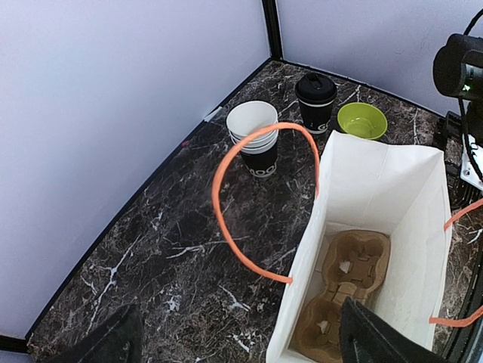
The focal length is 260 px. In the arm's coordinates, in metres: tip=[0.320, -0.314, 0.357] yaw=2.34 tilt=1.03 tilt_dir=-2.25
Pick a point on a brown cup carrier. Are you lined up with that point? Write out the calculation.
Brown cup carrier: at (347, 287)
Spot straight below the gripper: (283, 333)
Error right in the picture ≈ 0.103 m
Error up in the picture ≈ 0.055 m
Picture right, in the arm's axes = (cos(yaw), sin(yaw)) = (cos(2.34), sin(2.34)) = (-0.696, 0.718)
Picture up, in the arm's axes = (-sin(yaw), cos(yaw)) = (-0.718, -0.696)
Move = error right * picture right + error up * picture up = 0.103 * (-0.696, 0.718) + 0.055 * (-0.718, -0.696) = (-0.111, 0.036) m
Goal = tip + move = (0.320, -0.314) + (-0.111, 0.036) = (0.209, -0.278) m
Length of the move = sqrt((-0.111)^2 + 0.036^2) = 0.117 m
Lined up (within 0.02 m)? 0.117 >= 0.02, so no
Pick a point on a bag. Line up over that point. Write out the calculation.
Bag: at (377, 189)
Spot straight below the gripper: (283, 333)
Error right in the picture ≈ 0.130 m
Error up in the picture ≈ 0.134 m
Picture right, in the arm's axes = (cos(yaw), sin(yaw)) = (cos(2.34), sin(2.34)) = (-0.696, 0.718)
Picture up, in the arm's axes = (-sin(yaw), cos(yaw)) = (-0.718, -0.696)
Move = error right * picture right + error up * picture up = 0.130 * (-0.696, 0.718) + 0.134 * (-0.718, -0.696) = (-0.187, 0.000) m
Goal = tip + move = (0.320, -0.314) + (-0.187, 0.000) = (0.133, -0.314) m
Length of the move = sqrt((-0.187)^2 + 0.000^2) = 0.187 m
Already lined up (within 0.02 m)? 0.187 >= 0.02, so no
